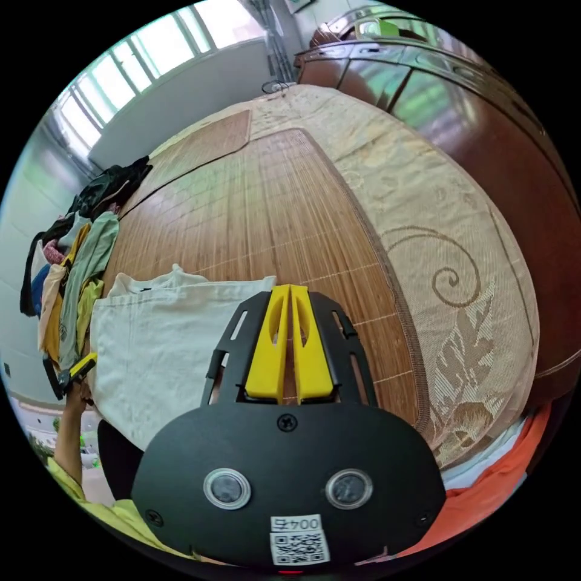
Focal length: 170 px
Find which of point column 417, row 362 and point column 300, row 232 lies farther from the camera.
Options: point column 300, row 232 | point column 417, row 362
=> point column 300, row 232
Find the distance between point column 402, row 186 and point column 376, row 311.
Options: 10.4 cm | 19.9 cm
=> 19.9 cm
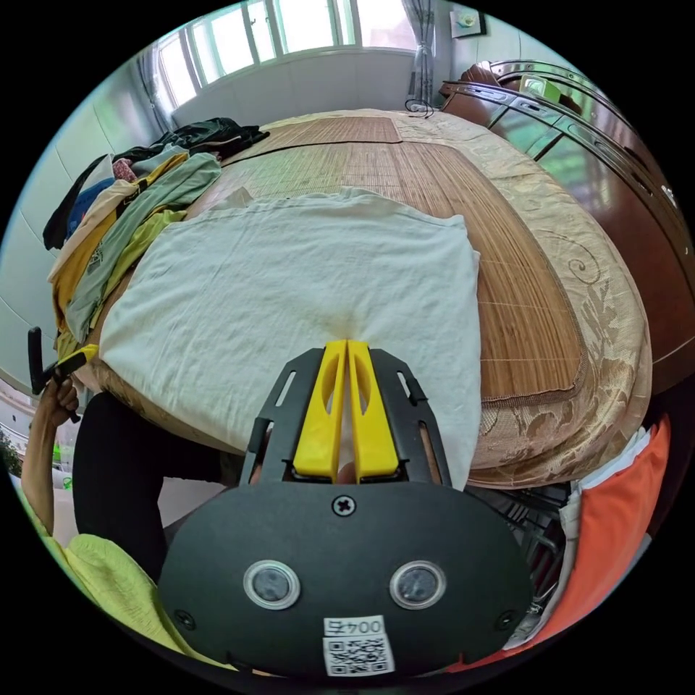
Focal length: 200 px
Find which of point column 316, row 277 and point column 402, row 318 lies farther from the camera.
Options: point column 316, row 277 | point column 402, row 318
=> point column 316, row 277
Find the distance between point column 371, row 310 and point column 316, row 277.
Options: 4.4 cm | 12.3 cm | 20.5 cm | 7.3 cm
=> 7.3 cm
